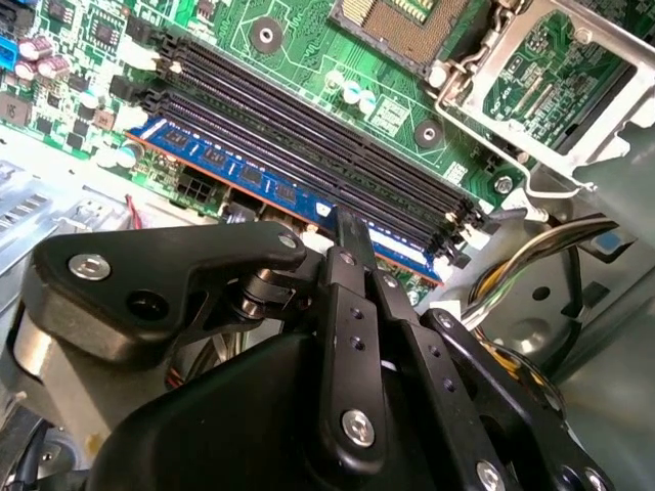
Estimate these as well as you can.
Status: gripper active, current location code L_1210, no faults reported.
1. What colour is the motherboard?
The motherboard is green.
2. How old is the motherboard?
Can't tell from the photo
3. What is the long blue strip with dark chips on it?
A RAM module
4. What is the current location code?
The current location code is L_1210.
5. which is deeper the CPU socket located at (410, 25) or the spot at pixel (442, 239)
the spot at pixel (442, 239)
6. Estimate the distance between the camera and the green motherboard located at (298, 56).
15.3 centimeters
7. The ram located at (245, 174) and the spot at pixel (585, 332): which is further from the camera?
the spot at pixel (585, 332)
